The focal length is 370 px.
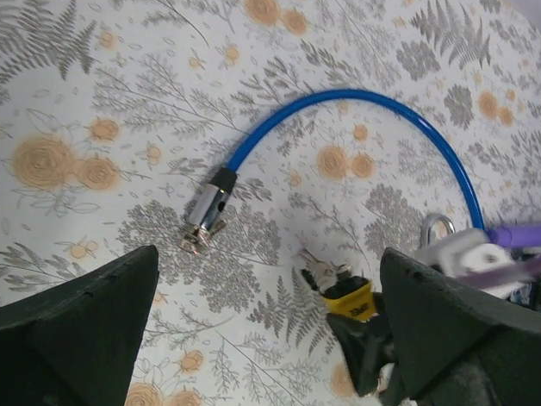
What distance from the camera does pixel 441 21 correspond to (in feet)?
1.659

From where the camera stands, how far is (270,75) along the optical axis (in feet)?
1.287

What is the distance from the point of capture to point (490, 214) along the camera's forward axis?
516 millimetres

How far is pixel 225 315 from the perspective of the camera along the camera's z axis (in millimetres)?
353

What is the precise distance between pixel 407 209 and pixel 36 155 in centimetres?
39.3

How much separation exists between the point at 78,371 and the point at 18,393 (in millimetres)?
21

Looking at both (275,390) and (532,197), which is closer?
(275,390)

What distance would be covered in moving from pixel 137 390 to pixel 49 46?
0.990ft

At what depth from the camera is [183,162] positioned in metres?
0.348

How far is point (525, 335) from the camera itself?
0.205 feet

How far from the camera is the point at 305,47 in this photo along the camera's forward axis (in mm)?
412

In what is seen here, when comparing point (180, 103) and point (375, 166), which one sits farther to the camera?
point (375, 166)

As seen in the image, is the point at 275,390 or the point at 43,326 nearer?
the point at 43,326

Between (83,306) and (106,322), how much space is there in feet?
0.049

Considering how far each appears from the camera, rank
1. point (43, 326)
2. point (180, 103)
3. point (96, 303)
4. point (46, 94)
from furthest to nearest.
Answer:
point (180, 103), point (46, 94), point (96, 303), point (43, 326)

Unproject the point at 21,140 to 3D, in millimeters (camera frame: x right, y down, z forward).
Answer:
(-200, -50, 297)

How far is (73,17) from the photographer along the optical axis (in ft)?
1.046

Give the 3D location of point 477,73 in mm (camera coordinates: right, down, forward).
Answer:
(298, -186, 529)

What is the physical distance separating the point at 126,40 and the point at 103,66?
3.3cm

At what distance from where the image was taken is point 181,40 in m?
0.356

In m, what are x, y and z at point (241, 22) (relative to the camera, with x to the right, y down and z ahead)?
(-0.030, -0.186, 0.383)

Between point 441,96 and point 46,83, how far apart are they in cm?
45.8

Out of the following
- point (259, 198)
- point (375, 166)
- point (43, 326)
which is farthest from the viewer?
point (375, 166)
